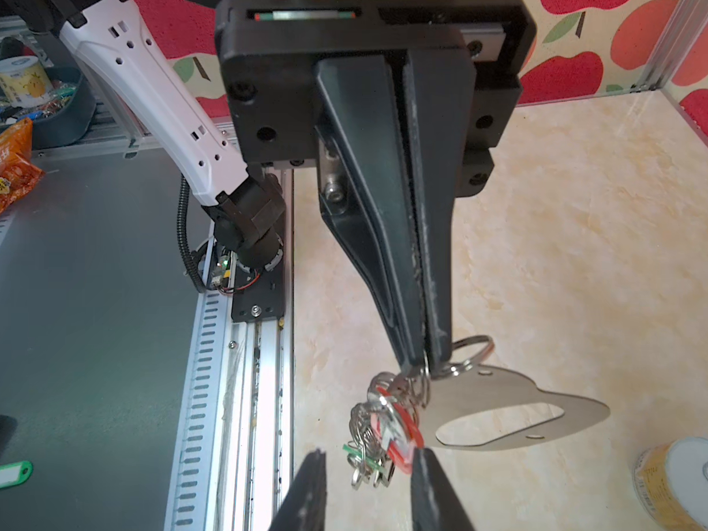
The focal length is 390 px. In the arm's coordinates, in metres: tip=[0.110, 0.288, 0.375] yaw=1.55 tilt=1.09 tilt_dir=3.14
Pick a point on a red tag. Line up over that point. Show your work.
Red tag: at (401, 441)
Spot straight below the gripper: (377, 529)
Gap right in the picture ≈ 0.011 m
Gap up in the picture ≈ 0.009 m
Picture right, in the arm's axes = (cos(yaw), sin(yaw)) = (cos(1.55), sin(1.55)) = (0.021, 1.000)
Picture up, in the arm's axes = (-sin(yaw), cos(yaw)) = (-1.000, 0.021)
Move = gap right × picture right + gap up × picture up = 0.011 × (0.021, 1.000) + 0.009 × (-1.000, 0.021) = (-0.009, 0.011) m
Target = tip + move = (0.110, 0.288) + (-0.009, 0.011) = (0.101, 0.299) m
Length of the move = √((-0.009)² + 0.011²) = 0.014 m
Lined up before moving (within 0.02 m)? 0.014 < 0.02, so yes
